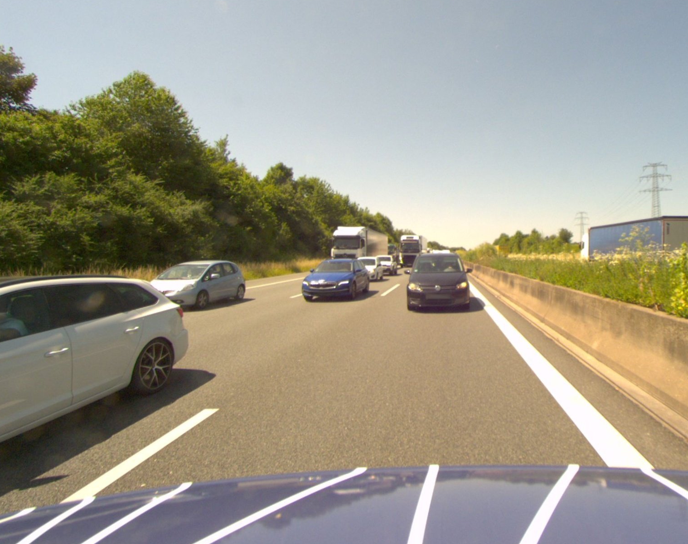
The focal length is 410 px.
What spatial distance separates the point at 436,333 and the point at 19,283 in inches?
714

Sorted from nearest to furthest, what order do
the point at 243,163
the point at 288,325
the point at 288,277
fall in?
1. the point at 288,325
2. the point at 288,277
3. the point at 243,163

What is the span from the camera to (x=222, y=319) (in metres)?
12.3

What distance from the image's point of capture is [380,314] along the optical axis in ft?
38.3

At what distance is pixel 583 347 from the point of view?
5.96m

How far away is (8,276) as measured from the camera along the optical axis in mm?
19498

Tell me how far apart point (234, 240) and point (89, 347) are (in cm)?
3218

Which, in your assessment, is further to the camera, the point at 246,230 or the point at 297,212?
the point at 297,212

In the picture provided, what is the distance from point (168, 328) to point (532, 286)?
8.49 meters

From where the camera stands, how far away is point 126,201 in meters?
26.5

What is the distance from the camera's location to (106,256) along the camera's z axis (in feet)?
77.7

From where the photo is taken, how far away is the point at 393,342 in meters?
7.98

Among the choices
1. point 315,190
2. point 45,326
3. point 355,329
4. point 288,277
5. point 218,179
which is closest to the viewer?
point 45,326

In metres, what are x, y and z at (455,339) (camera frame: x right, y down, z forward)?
(2.22, 1.33, 7.81)

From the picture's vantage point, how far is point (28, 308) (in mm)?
4392

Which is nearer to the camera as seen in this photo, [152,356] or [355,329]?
[152,356]

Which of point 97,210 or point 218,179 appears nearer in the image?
point 97,210

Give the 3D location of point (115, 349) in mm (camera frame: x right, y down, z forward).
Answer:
(-2252, 791, 4939)

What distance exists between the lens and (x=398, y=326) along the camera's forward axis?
9.85 meters

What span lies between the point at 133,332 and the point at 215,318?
7650 mm

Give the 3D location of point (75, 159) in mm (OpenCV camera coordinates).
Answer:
(-13822, -6098, 25776)

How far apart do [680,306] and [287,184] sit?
184 feet

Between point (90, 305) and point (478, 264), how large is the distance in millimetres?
27425
